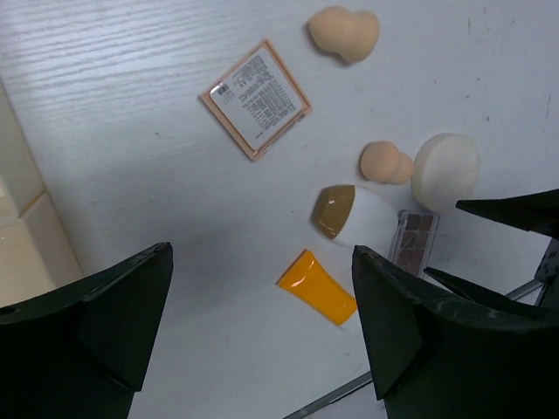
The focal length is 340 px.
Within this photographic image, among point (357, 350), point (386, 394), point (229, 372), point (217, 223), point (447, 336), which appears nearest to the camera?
point (447, 336)

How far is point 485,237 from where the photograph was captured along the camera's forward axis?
1.462 feet

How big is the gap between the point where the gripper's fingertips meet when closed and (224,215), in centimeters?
15.7

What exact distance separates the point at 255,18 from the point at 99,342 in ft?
0.852

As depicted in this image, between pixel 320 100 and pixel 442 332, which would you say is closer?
pixel 442 332

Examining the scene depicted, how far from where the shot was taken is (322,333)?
1.254 feet

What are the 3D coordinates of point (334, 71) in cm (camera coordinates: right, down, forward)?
(5.5, -12.6, 30.5)

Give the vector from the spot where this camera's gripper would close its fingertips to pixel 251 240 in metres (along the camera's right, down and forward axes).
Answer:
(-0.014, 0.009, 0.169)

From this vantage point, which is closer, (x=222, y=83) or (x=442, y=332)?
(x=442, y=332)

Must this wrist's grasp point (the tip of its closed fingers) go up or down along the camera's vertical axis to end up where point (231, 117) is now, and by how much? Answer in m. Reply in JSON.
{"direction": "up", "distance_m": 0.092}

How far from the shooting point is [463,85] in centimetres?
36.4

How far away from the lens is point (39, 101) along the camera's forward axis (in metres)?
0.230

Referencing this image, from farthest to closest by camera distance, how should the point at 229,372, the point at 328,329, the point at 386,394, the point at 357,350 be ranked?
1. the point at 357,350
2. the point at 328,329
3. the point at 229,372
4. the point at 386,394

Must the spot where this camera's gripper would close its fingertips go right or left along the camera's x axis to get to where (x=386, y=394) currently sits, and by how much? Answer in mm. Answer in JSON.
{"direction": "right", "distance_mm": 40}

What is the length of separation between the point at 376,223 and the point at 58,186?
0.278m

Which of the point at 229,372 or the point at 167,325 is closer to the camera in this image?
the point at 167,325

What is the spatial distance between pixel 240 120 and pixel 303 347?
0.253 meters

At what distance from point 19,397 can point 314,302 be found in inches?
11.89

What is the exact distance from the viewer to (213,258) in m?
0.309

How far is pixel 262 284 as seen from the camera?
1.098 feet

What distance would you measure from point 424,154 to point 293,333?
0.773 ft

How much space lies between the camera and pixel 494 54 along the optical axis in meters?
0.369

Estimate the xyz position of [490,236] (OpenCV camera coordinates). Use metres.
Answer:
(0.287, 0.032, 0.449)

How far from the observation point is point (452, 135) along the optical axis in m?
0.362

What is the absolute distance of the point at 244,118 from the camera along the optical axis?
275 mm

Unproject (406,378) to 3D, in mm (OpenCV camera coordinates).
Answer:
(35, 43, 88)

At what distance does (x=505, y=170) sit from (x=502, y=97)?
9.1 centimetres
